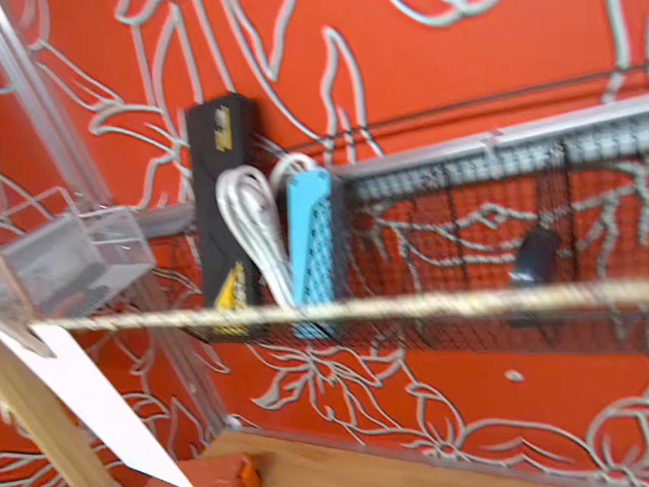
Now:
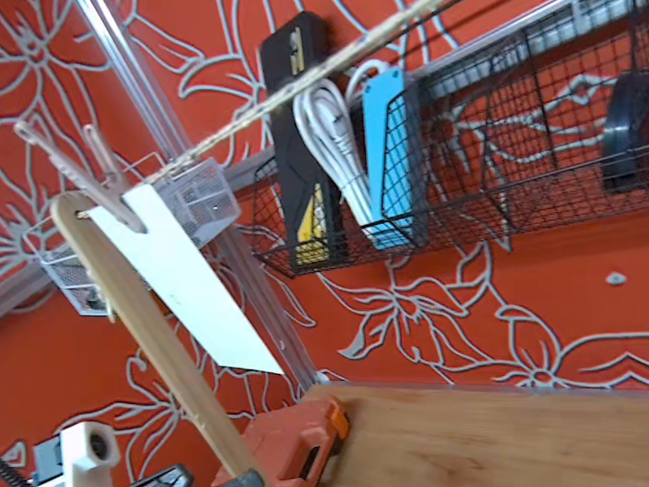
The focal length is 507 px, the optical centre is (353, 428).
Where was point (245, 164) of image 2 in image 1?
[161, 214]
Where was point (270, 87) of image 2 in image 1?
[193, 151]
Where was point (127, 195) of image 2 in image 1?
[35, 327]
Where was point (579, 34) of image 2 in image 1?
[492, 177]
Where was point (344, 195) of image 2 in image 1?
[265, 278]
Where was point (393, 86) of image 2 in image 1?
[319, 187]
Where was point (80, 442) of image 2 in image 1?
moved
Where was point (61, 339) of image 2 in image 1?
out of view
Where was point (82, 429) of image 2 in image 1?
moved
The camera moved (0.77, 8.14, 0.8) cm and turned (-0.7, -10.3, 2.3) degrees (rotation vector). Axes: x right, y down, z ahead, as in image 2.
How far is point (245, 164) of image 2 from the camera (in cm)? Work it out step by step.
Match in image 1: (161, 214)
Lens distortion: small, but non-square pixels can throw off triangulation
Depth: about 76.2 cm
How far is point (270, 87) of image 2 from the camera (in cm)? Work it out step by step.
Match in image 1: (193, 151)
Lens distortion: small, but non-square pixels can throw off triangulation
Depth: about 60.9 cm
